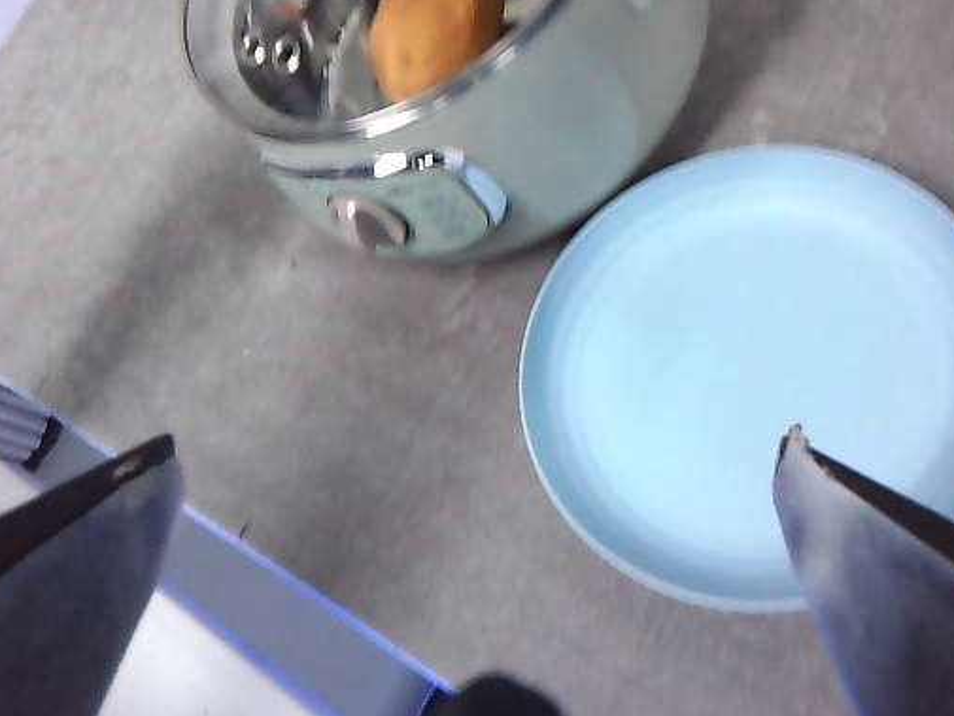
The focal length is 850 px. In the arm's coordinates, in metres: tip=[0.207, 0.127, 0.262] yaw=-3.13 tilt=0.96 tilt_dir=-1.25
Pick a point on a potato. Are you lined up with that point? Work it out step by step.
Potato: pixel (439, 19)
Going straight down, the gripper lands at: (732, 660)
Gap right in the image ≈ -0.082 m
Gap up in the image ≈ 0.276 m
Image right, in the arm's axes = (cos(yaw), sin(yaw)) = (cos(-3.13), sin(-3.13)) = (-1.000, -0.012)
Image up, in the arm's axes = (-sin(yaw), cos(yaw)) = (0.012, -1.000)
Move = gap right * image right + gap up * image up = -0.082 * (-1.000, -0.012) + 0.276 * (0.012, -1.000) = (0.085, -0.275) m
Target = tip + move = (0.207, 0.127) + (0.085, -0.275) = (0.292, -0.148) m
Distance to move = sqrt(0.085^2 + (-0.275)^2) = 0.288 m
Lined up (within 0.02 m)? 0.288 >= 0.02, so no
